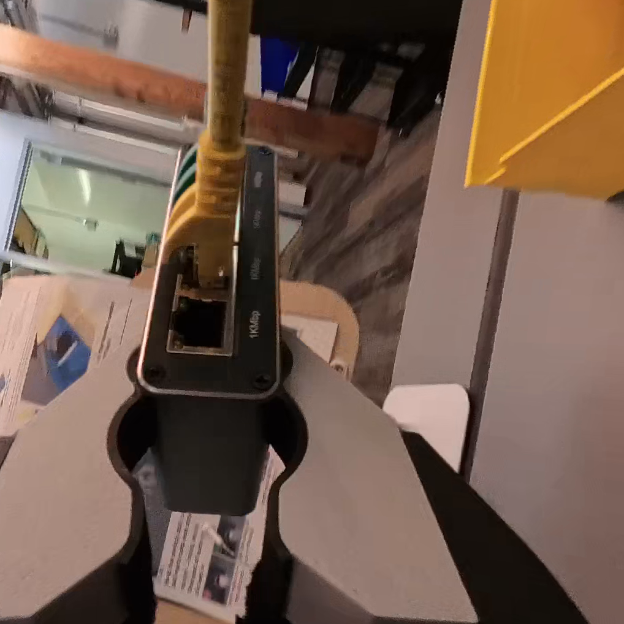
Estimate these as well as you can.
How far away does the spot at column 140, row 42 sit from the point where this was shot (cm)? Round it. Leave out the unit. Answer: 487
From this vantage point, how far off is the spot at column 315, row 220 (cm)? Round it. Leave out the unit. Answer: 421
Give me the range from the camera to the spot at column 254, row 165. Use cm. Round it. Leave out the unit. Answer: 13
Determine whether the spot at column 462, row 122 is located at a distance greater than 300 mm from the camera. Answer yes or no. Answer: Yes.
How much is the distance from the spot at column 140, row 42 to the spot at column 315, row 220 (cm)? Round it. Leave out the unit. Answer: 257
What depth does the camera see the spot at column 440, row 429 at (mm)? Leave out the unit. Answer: 517
